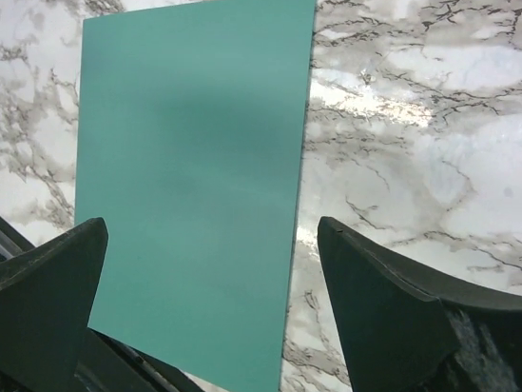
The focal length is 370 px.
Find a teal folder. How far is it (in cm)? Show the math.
Pixel: (194, 89)
Edge pixels: (169, 363), (200, 3)
Size in pixels = √((200 - 169)² + (363 - 3)²) = 361 px
Physical size ≈ 31.2 cm
Depth = focal length × physical size / size in pixels = 370 × 31.2 / 361 = 32.0 cm
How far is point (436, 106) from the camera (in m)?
0.21
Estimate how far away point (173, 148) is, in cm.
32.7
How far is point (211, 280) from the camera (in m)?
0.31
